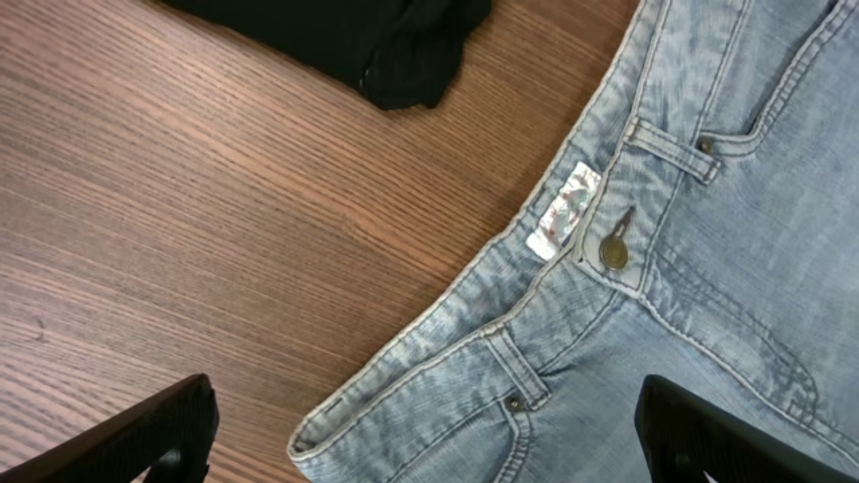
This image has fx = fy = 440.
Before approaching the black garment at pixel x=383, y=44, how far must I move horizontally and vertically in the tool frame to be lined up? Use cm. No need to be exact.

2 cm to the left / 7 cm up

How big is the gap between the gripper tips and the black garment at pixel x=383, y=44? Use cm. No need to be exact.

roughly 14 cm

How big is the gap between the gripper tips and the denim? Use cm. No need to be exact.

roughly 22 cm

